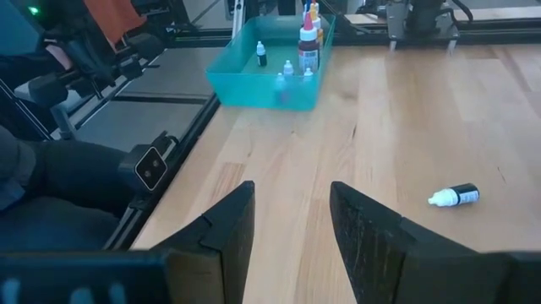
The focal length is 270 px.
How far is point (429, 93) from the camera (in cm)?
43.6
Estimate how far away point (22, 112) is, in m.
1.561
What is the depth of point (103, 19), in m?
2.175
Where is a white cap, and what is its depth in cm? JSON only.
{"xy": [288, 67], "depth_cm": 46.5}
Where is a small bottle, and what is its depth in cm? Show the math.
Pixel: (461, 194)
Edge pixels: (428, 201), (478, 191)
Apparent size = sqrt((478 - 428)^2 + (201 - 191)^2) = 51 px
Physical size ≈ 5.0 cm
Depth = focal length * physical size / apparent size = 270 * 5.0 / 51 = 26.5 cm
